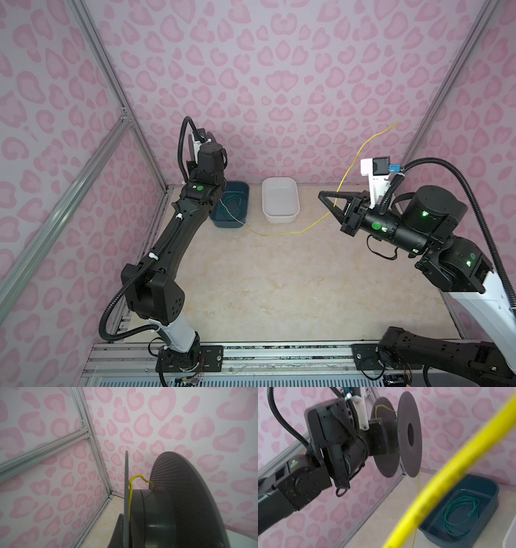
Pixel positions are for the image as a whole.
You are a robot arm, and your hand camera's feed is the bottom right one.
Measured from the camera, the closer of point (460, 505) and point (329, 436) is point (329, 436).
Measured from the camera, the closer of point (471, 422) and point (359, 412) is point (359, 412).
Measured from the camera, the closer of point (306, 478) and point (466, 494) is point (306, 478).
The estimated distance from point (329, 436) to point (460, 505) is 0.56 meters.
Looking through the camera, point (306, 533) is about 0.81 meters away.
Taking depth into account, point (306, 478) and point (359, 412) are 0.17 meters apart.
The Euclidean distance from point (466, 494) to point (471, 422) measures 0.22 meters.
